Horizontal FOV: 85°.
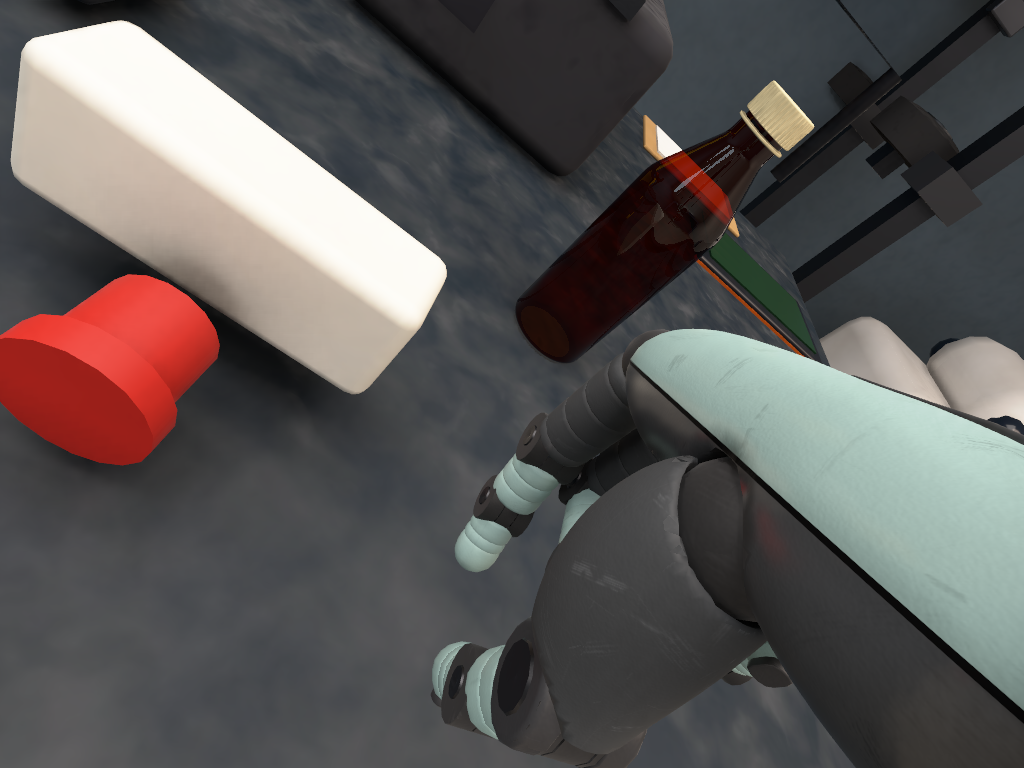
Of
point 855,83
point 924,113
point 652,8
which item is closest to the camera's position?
point 652,8

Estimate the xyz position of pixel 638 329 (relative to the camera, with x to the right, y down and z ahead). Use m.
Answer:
(0.128, -0.055, 0.565)

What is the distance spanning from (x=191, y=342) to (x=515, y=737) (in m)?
0.166

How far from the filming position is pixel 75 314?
6.82 inches

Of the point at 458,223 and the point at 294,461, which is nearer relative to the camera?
the point at 294,461

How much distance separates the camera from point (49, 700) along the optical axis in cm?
16.3

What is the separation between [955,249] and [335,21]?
417.9 centimetres

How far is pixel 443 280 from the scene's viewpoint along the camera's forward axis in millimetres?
239

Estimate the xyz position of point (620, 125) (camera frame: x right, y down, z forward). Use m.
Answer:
(0.193, -0.461, 0.998)

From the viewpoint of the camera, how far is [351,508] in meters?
0.257

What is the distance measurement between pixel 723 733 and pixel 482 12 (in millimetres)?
621

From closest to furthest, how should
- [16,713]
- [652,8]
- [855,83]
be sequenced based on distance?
1. [16,713]
2. [652,8]
3. [855,83]

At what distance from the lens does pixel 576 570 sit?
0.271 feet

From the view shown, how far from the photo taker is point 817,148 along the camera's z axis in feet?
3.932

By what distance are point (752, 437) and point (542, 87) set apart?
1.936ft

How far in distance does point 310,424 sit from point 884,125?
110.34 inches

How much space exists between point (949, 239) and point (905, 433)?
172.65 inches

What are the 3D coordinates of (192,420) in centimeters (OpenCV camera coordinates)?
(-13.3, 1.5, 23.4)

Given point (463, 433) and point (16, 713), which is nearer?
point (16, 713)

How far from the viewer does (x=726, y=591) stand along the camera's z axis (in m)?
0.071

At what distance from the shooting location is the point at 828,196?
3.404m

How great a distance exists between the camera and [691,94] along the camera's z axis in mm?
3185

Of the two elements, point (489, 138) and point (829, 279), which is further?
point (829, 279)
